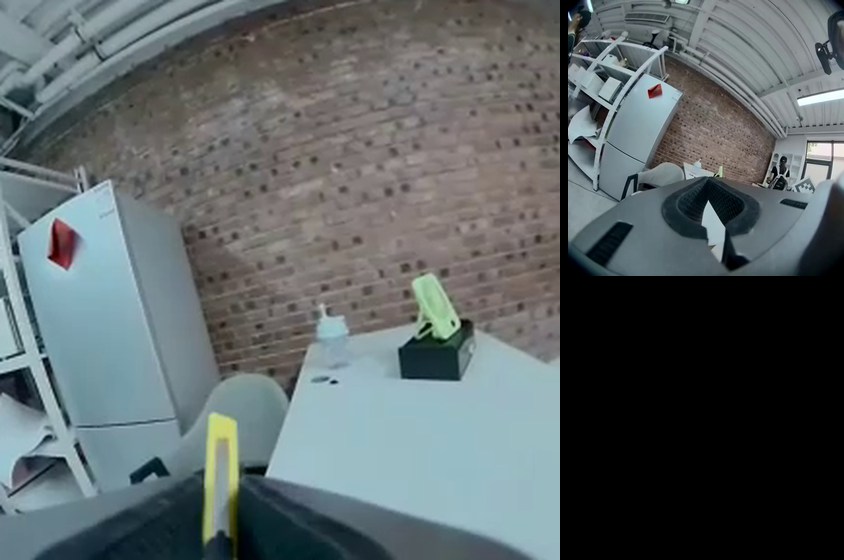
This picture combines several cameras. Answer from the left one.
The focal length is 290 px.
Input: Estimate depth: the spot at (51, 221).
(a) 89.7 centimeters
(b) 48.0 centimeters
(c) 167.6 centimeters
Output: (a) 89.7 centimeters
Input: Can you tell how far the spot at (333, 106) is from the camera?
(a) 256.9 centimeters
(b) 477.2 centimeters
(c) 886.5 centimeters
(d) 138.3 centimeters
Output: (d) 138.3 centimeters
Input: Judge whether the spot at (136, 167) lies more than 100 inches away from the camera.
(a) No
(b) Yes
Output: (a) No
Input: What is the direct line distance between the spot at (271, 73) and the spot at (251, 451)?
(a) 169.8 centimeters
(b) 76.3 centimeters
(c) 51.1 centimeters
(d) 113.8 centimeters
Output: (a) 169.8 centimeters
